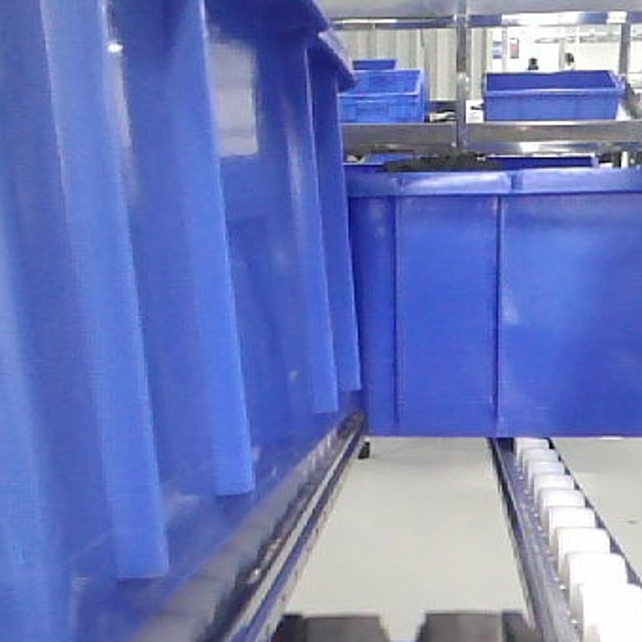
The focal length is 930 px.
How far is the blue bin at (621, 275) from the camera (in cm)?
59.8
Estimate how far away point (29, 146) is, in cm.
19.8
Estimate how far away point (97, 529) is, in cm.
22.2
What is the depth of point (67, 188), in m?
0.204
